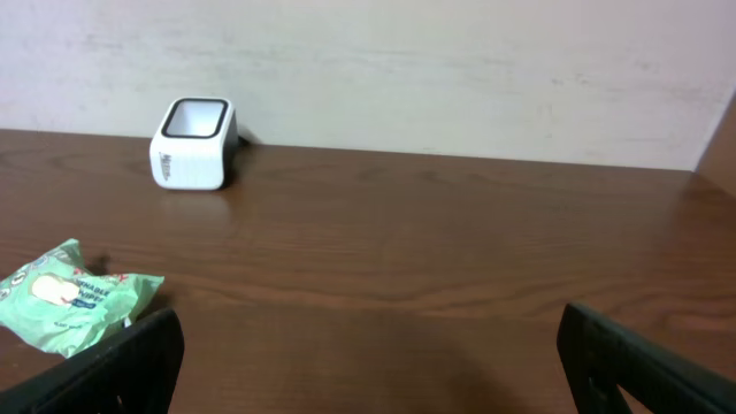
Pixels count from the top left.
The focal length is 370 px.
<question>How far do the fingertips need to slide left or right to match up with the teal packet @ column 67, row 306, in millimeters?</question>
<answer>left: 207</answer>
<question>Give the along-axis distance from the fingertip plane to the teal packet @ column 67, row 306. I need it in millimeters.</question>
<answer>131</answer>
